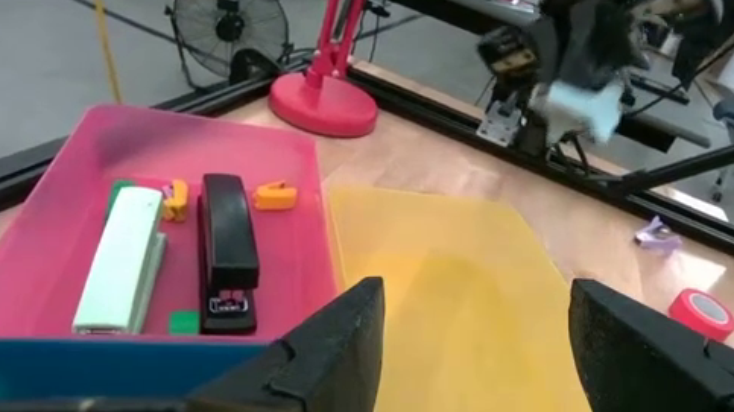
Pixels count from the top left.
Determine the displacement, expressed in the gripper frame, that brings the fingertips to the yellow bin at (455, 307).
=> 1.3 centimeters right, 17.6 centimeters down, 28.3 centimeters forward.
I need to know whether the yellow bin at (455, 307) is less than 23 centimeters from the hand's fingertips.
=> No.
